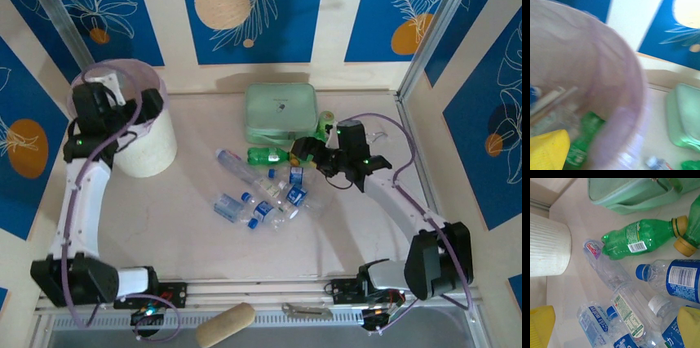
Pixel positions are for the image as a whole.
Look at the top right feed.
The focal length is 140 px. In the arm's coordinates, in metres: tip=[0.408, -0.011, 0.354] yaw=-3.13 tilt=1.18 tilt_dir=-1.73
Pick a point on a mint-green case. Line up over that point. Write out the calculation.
Mint-green case: pixel (699, 117)
Going straight down, the gripper lands at: (619, 152)
Error right in the picture ≈ 0.325 m
Error up in the picture ≈ 0.186 m
Picture right, in the arm's axes = (cos(yaw), sin(yaw)) = (cos(-3.13), sin(-3.13)) = (-1.000, -0.012)
Picture up, in the arm's axes = (-sin(yaw), cos(yaw)) = (0.012, -1.000)
Move = error right × picture right + error up × picture up = 0.325 × (-1.000, -0.012) + 0.186 × (0.012, -1.000) = (-0.323, -0.190) m
New position = tip + move = (0.408, -0.011) + (-0.323, -0.190) = (0.085, -0.201) m
Distance to move = √((-0.323)² + (-0.190)²) = 0.375 m
Already lined up (within 0.02 m)? 0.375 ≥ 0.02, so no
